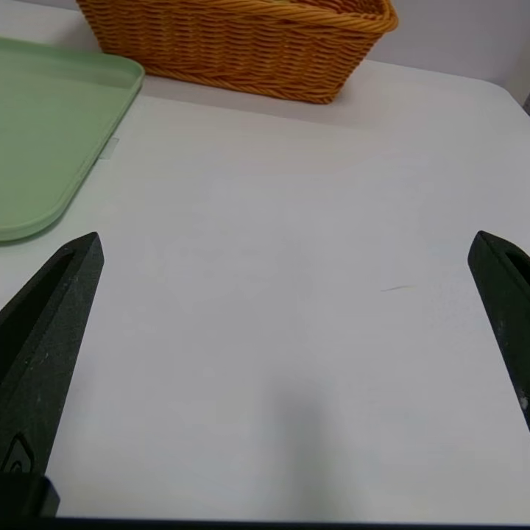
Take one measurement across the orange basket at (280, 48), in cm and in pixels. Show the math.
Physical size ≈ 23.9 cm
Opposite edges: (104, 51), (367, 51)
Size in pixels = 367 − 104 = 263 px
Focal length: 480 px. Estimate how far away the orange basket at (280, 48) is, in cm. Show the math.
Distance = focal length × physical size / size in pixels = 480 × 23.9 / 263 = 43.6 cm
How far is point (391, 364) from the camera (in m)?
0.23
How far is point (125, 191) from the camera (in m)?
0.31
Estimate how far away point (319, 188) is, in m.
0.34
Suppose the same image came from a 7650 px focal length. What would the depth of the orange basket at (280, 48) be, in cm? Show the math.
Distance = focal length × physical size / size in pixels = 7650 × 23.9 / 263 = 695.2 cm
